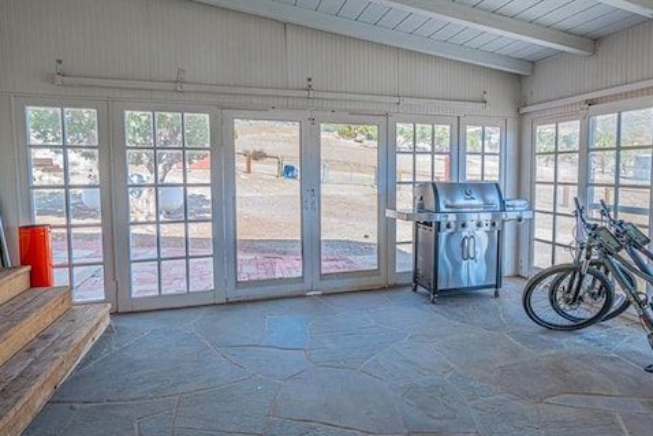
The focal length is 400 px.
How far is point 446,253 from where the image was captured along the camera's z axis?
3939 mm

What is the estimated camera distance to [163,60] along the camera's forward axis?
3730mm

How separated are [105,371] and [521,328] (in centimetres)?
308

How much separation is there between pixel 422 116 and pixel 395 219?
1.19m

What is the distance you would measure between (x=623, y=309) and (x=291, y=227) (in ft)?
9.87

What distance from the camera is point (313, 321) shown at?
11.7 feet

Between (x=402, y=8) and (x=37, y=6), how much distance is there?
2.98 metres

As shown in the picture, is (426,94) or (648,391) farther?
(426,94)

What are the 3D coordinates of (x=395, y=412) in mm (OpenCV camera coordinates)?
(389, 1058, 2239)

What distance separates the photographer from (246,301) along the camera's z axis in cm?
416

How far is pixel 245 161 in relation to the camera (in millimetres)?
4027

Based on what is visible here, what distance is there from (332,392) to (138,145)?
9.05ft

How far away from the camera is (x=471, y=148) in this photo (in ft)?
14.9

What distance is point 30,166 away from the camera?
364cm

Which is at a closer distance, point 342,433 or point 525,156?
point 342,433

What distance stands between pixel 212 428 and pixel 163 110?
2757 mm

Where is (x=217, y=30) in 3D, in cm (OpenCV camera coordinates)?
(-100, -176, 379)

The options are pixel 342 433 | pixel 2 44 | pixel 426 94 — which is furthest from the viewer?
pixel 426 94

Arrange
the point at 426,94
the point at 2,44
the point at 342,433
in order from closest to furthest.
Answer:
1. the point at 342,433
2. the point at 2,44
3. the point at 426,94

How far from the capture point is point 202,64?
3805 millimetres

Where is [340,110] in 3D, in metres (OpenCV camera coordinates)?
(0.16, -1.14, 4.16)

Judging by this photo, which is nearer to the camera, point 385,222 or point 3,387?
point 3,387

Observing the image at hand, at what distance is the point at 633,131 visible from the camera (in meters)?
3.22
